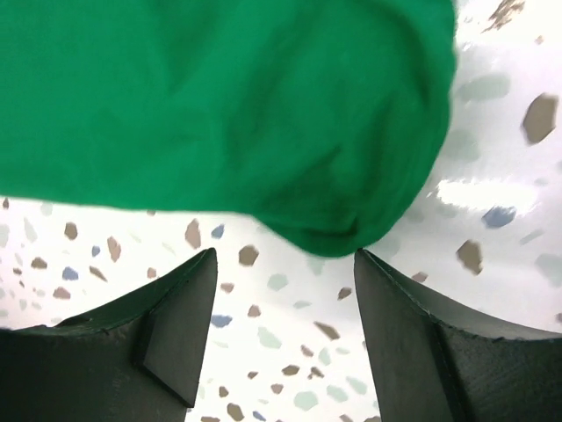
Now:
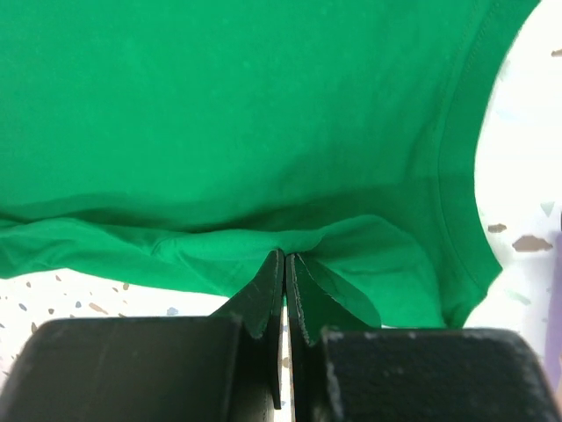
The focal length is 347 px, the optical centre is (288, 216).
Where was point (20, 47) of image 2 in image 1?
out of view
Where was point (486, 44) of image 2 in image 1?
out of view
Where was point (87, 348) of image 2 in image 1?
on the gripper
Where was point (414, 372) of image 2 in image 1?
on the gripper
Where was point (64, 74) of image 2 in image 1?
out of view
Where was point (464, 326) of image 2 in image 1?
on the gripper
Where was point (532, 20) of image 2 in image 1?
out of view
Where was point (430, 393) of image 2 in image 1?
on the gripper
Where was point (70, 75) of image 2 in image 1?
out of view
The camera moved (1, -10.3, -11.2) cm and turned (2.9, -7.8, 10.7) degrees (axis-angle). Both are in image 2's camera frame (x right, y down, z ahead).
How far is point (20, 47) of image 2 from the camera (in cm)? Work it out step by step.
In image 1: out of view, so can't triangulate
Depth ≈ 30.2 cm
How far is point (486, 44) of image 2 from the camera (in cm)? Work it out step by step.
In image 1: out of view, so can't triangulate
Depth ≈ 18.8 cm
